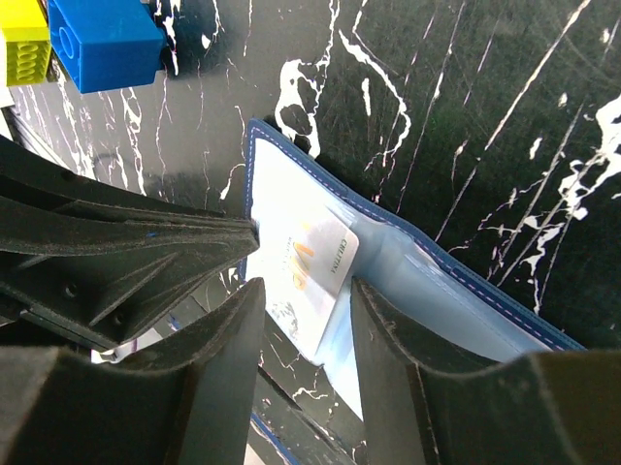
Based on the photo, which is farther from the gripper's fingertips: the blue block at (103,40) or the card at (320,263)?
the blue block
camera frame: the location of the yellow block at (21,44) relative to the card at (320,263), as left/right, up/down, forward/back distances? Measure in inches.
left: 9.0 inches / up: 6.3 inches / forward: 5.5 inches
